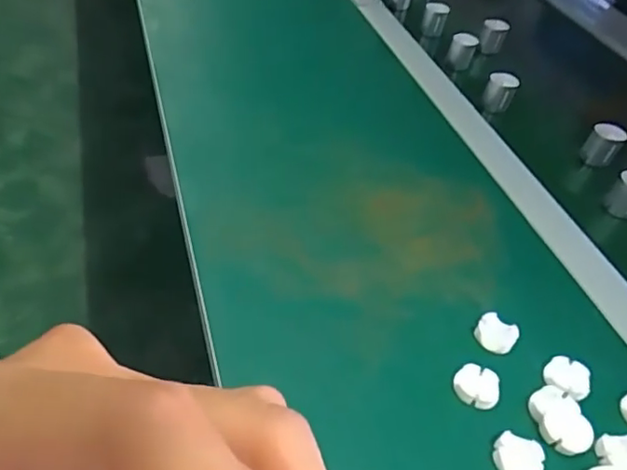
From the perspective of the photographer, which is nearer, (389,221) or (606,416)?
(606,416)

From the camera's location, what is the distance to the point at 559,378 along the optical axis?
0.414 meters

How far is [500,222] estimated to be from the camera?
0.519 metres

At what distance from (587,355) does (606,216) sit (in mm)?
207

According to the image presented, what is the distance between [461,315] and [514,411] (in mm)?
75

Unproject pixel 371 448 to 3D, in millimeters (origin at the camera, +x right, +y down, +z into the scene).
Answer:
(33, 128, 366)

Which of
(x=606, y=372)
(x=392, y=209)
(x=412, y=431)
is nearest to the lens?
(x=412, y=431)

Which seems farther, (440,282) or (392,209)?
(392,209)

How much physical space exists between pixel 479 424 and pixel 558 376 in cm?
6.9

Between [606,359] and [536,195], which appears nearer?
[606,359]

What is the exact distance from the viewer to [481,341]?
0.430 m

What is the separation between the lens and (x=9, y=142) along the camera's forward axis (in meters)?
1.492

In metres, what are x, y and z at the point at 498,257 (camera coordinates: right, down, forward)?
(0.146, 0.017, 0.488)

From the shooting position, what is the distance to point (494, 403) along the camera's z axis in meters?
0.394

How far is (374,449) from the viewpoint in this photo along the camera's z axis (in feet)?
1.202

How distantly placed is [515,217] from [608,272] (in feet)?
0.270

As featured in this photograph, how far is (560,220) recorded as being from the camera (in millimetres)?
540

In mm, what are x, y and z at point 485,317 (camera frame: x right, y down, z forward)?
(121, 58, 436)

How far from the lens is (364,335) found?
0.424 metres

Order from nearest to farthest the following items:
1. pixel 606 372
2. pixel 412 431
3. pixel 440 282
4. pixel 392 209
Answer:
pixel 412 431 < pixel 606 372 < pixel 440 282 < pixel 392 209

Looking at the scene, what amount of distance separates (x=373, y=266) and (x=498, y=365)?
0.112 metres

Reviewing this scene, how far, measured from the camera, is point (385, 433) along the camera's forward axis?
1.231ft

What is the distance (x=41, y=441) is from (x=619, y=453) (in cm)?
38.3
